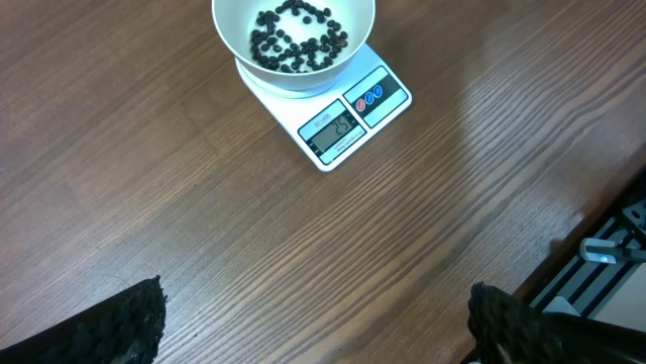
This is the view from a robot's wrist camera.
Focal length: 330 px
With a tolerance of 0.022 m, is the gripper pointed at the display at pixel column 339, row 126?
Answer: No.
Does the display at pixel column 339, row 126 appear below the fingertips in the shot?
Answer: No.
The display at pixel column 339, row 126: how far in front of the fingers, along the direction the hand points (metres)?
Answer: About 0.314 m along the axis.
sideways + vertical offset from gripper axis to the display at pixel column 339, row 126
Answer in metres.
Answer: The sideways and vertical offset from the gripper's axis to the display at pixel column 339, row 126 is 0.018 m to the right and 0.041 m down.
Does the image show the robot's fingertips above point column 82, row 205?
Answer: No.
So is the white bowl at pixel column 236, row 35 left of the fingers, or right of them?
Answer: Should be left.
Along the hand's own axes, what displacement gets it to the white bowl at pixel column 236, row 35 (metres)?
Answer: You'd move 0.097 m to the left, 0.060 m up and 0.326 m forward.
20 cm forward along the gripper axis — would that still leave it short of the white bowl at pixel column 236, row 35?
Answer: Yes.
